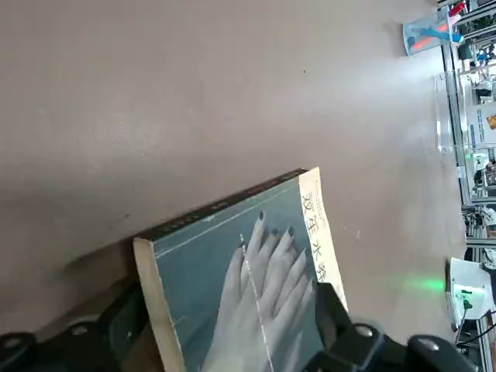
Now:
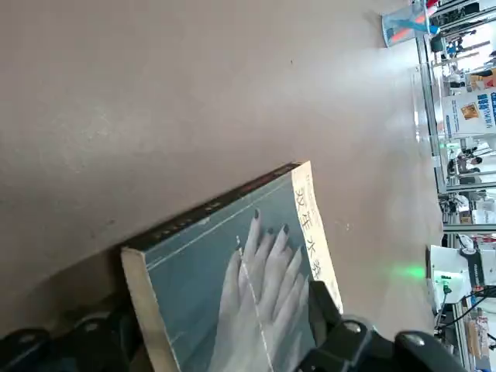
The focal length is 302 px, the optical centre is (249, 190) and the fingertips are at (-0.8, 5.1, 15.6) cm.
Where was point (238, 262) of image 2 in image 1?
[241, 259]
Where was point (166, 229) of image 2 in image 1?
[174, 224]
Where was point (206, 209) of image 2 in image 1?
[212, 208]
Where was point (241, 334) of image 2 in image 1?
[240, 326]
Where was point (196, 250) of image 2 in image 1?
[201, 244]
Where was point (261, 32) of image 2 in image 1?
[274, 42]
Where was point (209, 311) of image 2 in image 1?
[210, 302]
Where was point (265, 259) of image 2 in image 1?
[268, 258]
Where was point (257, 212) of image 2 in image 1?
[262, 213]
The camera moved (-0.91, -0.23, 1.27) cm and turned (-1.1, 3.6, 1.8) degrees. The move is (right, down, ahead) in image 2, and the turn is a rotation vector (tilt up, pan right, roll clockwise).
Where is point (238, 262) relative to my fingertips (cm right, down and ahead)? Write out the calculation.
Same point in image 1: (241, 259)
Lens distortion: small
Without the rotation = (241, 259) rotated by (1.1, -3.6, -1.8) degrees = (224, 254)
Shift in x = 224 - 238 = -14 px
Pixels from centre = 224 - 249 = -25 px
Depth = (focal length × move right - pixels from centre × move ahead) / shift = (302 × (-0.91) - (-25) × 1.27) / (-14) = (-274.82 - (-31.75)) / (-14) = -243.07 / (-14) = 17.4 cm
Right of the camera = (x - centre x) × depth / focal length = (238 - 249) × 17.4 / 302 = -0.6 cm
Down from the camera = (y - centre y) × depth / focal length = (262 - 190) × 17.4 / 302 = 4.1 cm
From the fingertips = (right, down, depth) - fingertips = (-0.6, 4.1, 17.4) - (-0.8, 5.1, 15.6) = (0.2, -1.0, 1.8) cm
Would the fingertips close on that exact spot? no
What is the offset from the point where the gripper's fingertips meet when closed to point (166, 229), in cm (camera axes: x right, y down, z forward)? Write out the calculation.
Same point in image 1: (174, 224)
Lens distortion: small
Without the rotation = (174, 224) rotated by (1.1, -3.6, -1.8) degrees = (155, 221)
Shift in x = 155 - 166 = -11 px
Pixels from centre = 155 - 249 = -94 px
Depth = (focal length × move right - pixels from centre × move ahead) / shift = (302 × (-0.91) - (-94) × 1.27) / (-11) = (-274.82 - (-119.38)) / (-11) = -155.44 / (-11) = 14.1 cm
Right of the camera = (x - centre x) × depth / focal length = (166 - 249) × 14.1 / 302 = -3.9 cm
Down from the camera = (y - centre y) × depth / focal length = (229 - 190) × 14.1 / 302 = 1.8 cm
From the fingertips = (right, down, depth) - fingertips = (-3.9, 1.8, 14.1) - (-0.8, 5.1, 15.6) = (-3.1, -3.3, -1.5) cm
Would the fingertips close on that exact spot? no
